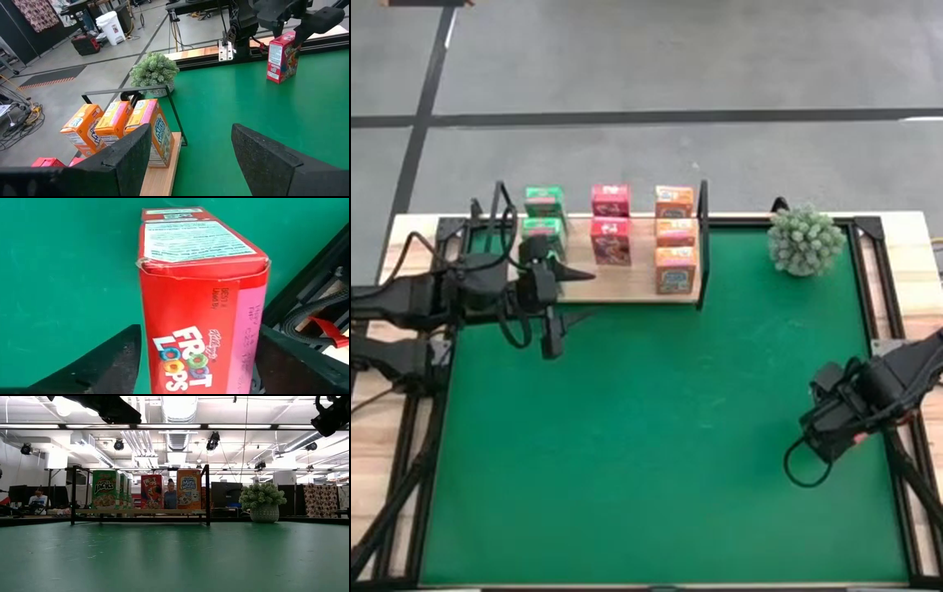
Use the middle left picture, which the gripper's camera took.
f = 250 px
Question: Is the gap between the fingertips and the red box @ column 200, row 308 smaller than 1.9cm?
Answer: No.

